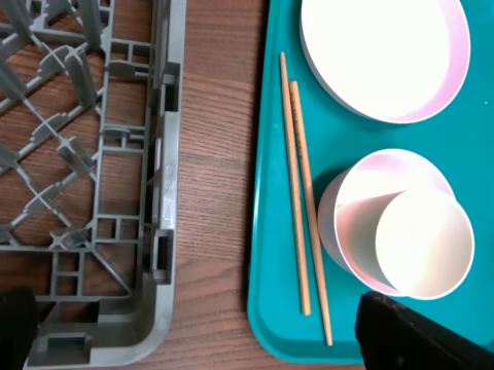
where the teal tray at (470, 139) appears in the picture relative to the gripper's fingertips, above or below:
above
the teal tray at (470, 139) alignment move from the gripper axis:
right: 29.2 cm, down: 3.9 cm
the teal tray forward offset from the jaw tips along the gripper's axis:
27.1 cm
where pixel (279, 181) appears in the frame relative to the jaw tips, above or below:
above
